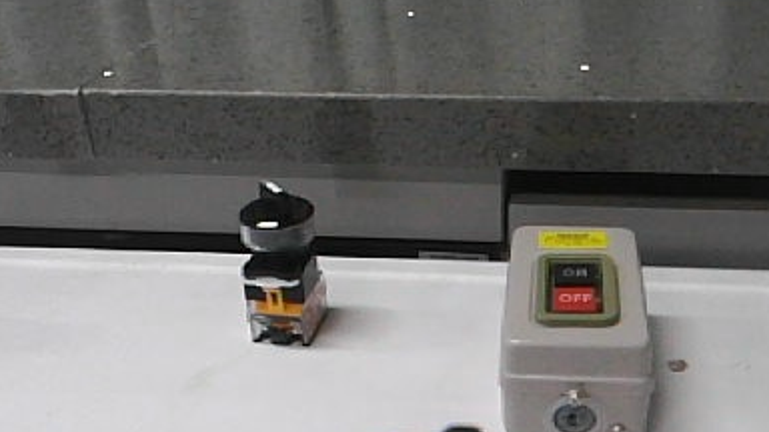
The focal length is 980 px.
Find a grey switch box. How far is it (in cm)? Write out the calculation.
Pixel: (577, 331)
Opposite edges: (501, 336), (651, 336)
Apparent size = 651 − 501 = 150 px
True size ≈ 5.7 cm
Distance from the camera = focal length × true size / apparent size = 980 × 5.7 / 150 = 37.2 cm
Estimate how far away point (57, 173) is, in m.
0.554
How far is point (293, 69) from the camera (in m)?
0.545
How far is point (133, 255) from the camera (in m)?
0.559
